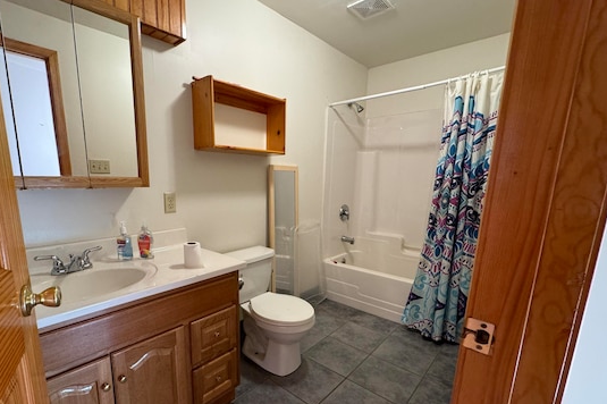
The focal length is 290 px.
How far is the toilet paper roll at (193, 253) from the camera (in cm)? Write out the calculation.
Edges: (193, 241), (193, 268)
Actual span: about 12.4 cm
Span in the image = 268 - 241 = 27 px
Depth = focal length * actual span / span in the image = 290 * 12.4 / 27 = 133.2 cm
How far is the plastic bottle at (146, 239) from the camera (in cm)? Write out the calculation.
Edges: (145, 225), (145, 258)
Actual span: about 17.1 cm
Span in the image = 258 - 225 = 33 px
Depth = focal length * actual span / span in the image = 290 * 17.1 / 33 = 150.3 cm
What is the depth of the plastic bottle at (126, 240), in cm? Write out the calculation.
Edges: (123, 221), (125, 259)
Actual span: about 18.9 cm
Span in the image = sqrt((125 - 123)^2 + (259 - 221)^2) = 38 px
Depth = focal length * actual span / span in the image = 290 * 18.9 / 38 = 144.2 cm
